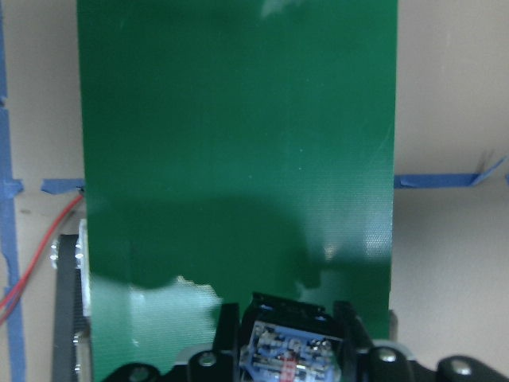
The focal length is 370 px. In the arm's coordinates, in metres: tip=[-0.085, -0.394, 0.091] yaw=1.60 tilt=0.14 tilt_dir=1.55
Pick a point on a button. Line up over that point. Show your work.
Button: pixel (290, 351)
Spot straight below the gripper: (285, 324)
Error right in the picture ≈ -0.003 m
Error up in the picture ≈ 0.001 m
Picture right, in the arm's axes = (cos(yaw), sin(yaw)) = (cos(1.60), sin(1.60)) = (-0.029, 1.000)
Picture up, in the arm's axes = (-sin(yaw), cos(yaw)) = (-1.000, -0.029)
Move = error right × picture right + error up × picture up = -0.003 × (-0.029, 1.000) + 0.001 × (-1.000, -0.029) = (-0.001, -0.003) m
Goal = tip + move = (-0.085, -0.394) + (-0.001, -0.003) = (-0.086, -0.397) m
Length of the move = √((-0.001)² + (-0.003)²) = 0.003 m
Lined up before the move (within 0.02 m)? 0.003 < 0.02, so yes
